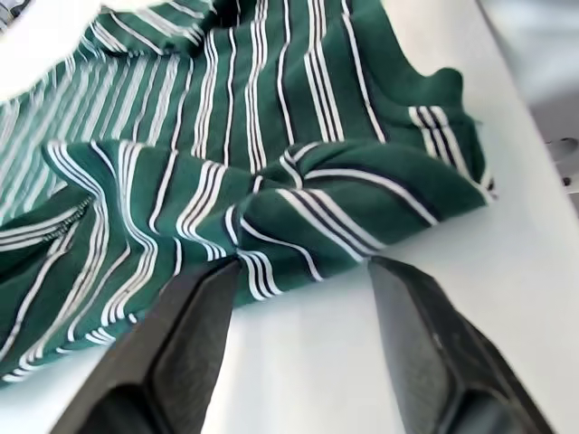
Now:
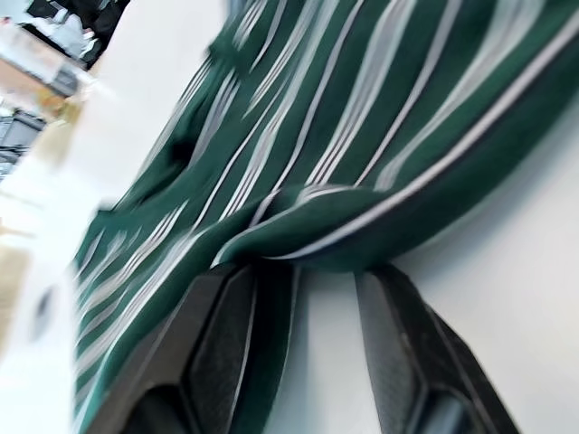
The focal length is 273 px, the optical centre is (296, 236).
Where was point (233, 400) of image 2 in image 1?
on the gripper
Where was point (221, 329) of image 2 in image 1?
on the gripper
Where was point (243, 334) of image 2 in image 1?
on the gripper
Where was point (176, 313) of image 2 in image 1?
on the gripper
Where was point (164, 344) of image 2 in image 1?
on the gripper
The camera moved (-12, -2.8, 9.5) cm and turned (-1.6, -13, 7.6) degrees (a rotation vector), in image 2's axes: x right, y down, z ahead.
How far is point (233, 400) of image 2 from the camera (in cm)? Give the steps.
Match in image 1: it moves with the camera, so can't triangulate
Depth by eye ≈ 7.4 cm
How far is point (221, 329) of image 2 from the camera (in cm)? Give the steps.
Match in image 1: it moves with the camera, so can't triangulate
Depth by eye ≈ 6.5 cm
